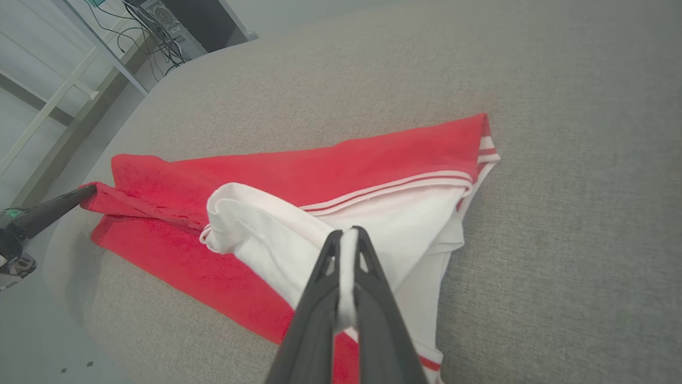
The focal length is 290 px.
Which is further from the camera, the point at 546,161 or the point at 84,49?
the point at 84,49

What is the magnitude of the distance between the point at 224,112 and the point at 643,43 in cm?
40.0

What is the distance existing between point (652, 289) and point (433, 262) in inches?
3.73

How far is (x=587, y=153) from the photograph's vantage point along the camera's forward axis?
15.7 cm

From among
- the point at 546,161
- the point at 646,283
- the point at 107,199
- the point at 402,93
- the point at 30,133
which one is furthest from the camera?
the point at 30,133

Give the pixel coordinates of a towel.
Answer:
[347,232]

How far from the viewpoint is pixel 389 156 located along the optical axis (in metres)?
0.18

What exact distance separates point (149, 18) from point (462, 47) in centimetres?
120.2

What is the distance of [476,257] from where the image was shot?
0.508 feet

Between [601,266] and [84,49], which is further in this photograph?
[84,49]

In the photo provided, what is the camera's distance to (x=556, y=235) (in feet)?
0.47

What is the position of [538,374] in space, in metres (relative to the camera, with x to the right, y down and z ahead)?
(0.088, 0.081, 0.123)

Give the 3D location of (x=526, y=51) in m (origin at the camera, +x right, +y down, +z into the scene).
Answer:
(0.142, -0.107, 0.212)

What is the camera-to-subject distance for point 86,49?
129.9 cm

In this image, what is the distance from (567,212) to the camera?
0.483ft

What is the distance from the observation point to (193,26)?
42.22 inches

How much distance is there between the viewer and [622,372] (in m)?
0.11

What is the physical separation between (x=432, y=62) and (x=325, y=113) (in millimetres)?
104
